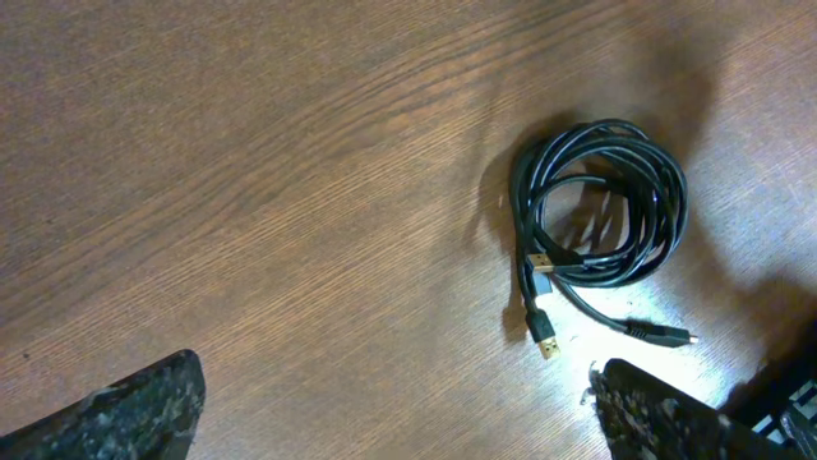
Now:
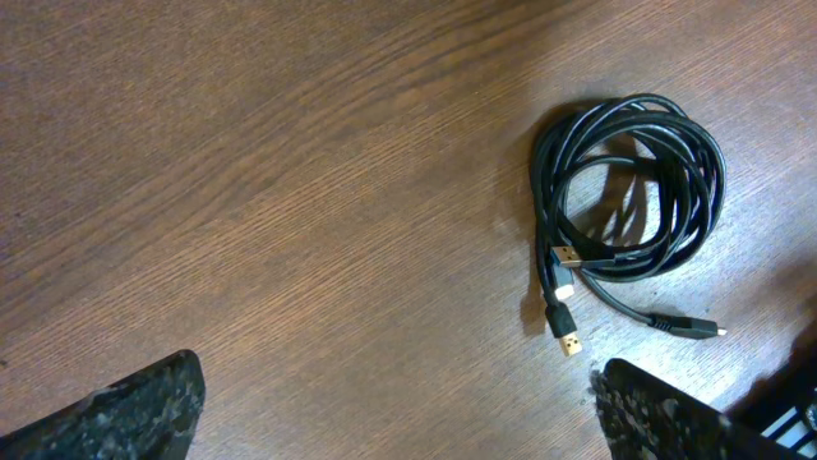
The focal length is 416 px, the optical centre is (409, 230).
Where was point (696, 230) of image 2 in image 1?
[662, 243]
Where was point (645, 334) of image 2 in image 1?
[621, 341]
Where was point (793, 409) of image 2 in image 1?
[768, 417]
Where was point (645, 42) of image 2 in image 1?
[613, 74]
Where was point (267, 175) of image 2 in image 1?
[270, 189]
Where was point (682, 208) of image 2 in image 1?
[648, 223]
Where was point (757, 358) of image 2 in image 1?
[733, 368]
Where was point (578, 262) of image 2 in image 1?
[551, 267]
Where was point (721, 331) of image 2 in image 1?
[694, 339]
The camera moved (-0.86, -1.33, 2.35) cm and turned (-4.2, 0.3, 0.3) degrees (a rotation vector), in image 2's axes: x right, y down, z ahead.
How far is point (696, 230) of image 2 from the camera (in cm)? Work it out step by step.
Same point in image 1: (662, 243)
Lens distortion: small
Without the rotation = (662, 243) rotated by (4.2, -0.3, -0.3) degrees = (659, 211)
Disparity in x = 659 - 696 = -37 px
Pixels from centre = 659 - 409 = 250 px
Depth = (focal length × move right - pixels from centre × move ahead) / disparity = (416 × (-0.86) - 250 × 2.35) / (-37) = (-357.76 - 587.5) / (-37) = -945.26 / (-37) = 25.5 cm
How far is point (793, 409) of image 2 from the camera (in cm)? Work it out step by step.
Same point in image 1: (768, 417)
Lens distortion: small
Without the rotation = (768, 417) rotated by (4.2, -0.3, -0.3) degrees = (755, 379)
Disparity in x = 755 - 793 = -38 px
Pixels from centre = 755 - 409 = 346 px
Depth = (focal length × move right - pixels from centre × move ahead) / disparity = (416 × (-0.86) - 346 × 2.35) / (-38) = (-357.76 - 813.1) / (-38) = -1170.86 / (-38) = 30.8 cm
